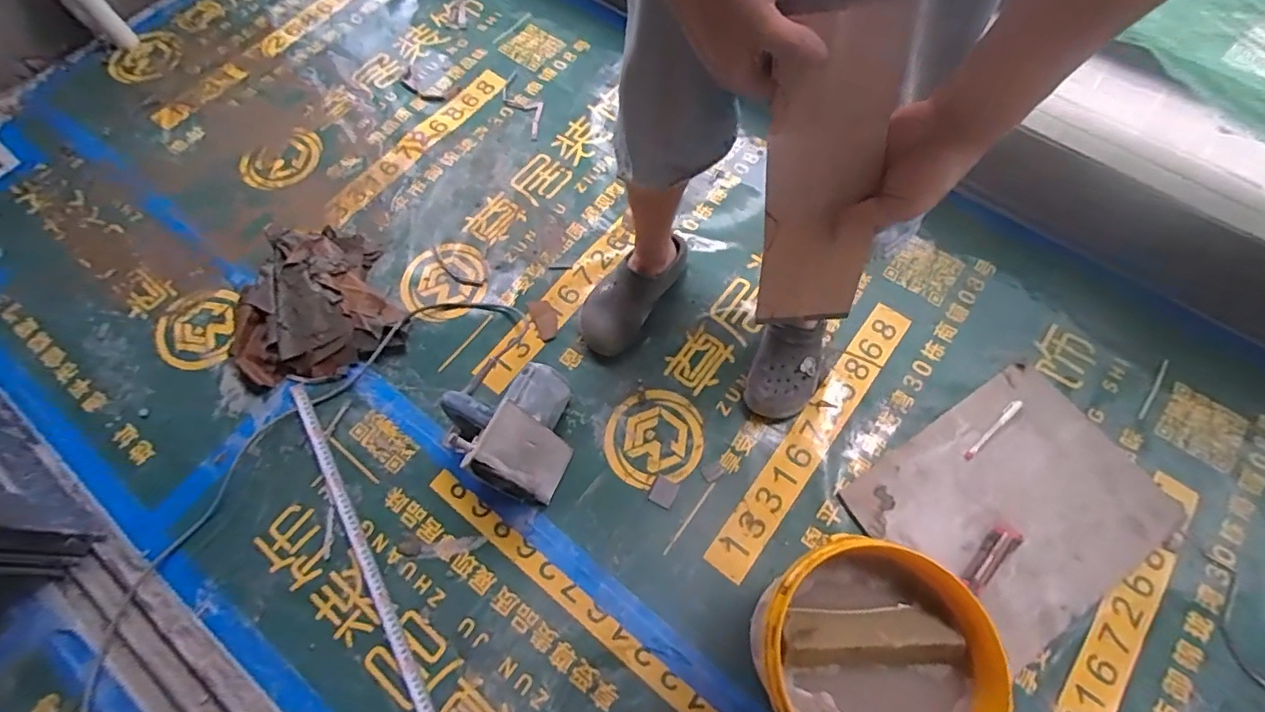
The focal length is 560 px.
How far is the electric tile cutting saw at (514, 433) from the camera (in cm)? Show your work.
Endpoints: (530, 362), (530, 502)
True size ≈ 22.0 cm
Size in the image = 502 - 362 = 140 px
Distance = focal length × true size / size in the image = 560 × 22.0 / 140 = 88.0 cm
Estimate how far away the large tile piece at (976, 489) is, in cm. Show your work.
Endpoints: (927, 425), (1101, 597)
True size ≈ 37.7 cm
Size in the image = √((1101 - 927)² + (597 - 425)²) = 245 px
Distance = focal length × true size / size in the image = 560 × 37.7 / 245 = 86.2 cm
